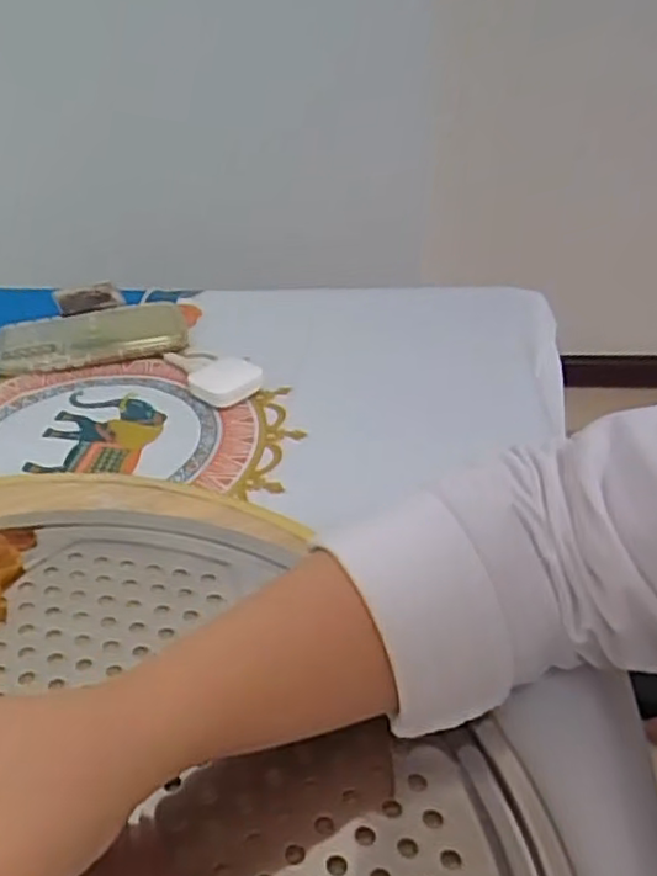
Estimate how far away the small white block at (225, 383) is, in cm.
63.1
